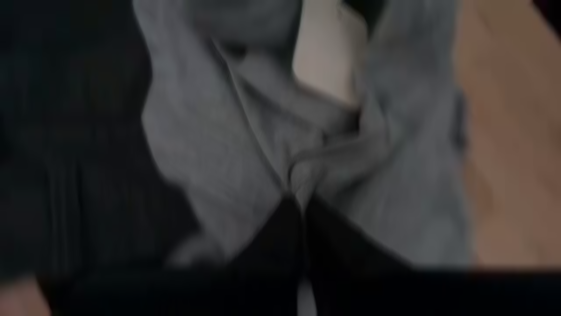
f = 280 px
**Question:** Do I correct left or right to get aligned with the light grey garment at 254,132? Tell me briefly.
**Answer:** Relative to the end effector, the light grey garment at 254,132 falls on the left.

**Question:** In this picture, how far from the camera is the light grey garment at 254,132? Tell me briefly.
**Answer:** The distance from the camera to the light grey garment at 254,132 is 155mm.

